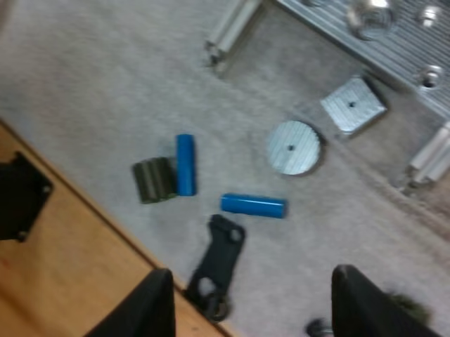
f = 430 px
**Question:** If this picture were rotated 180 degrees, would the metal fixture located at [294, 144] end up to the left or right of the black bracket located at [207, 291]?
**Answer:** left

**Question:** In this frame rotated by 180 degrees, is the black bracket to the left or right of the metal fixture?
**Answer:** right

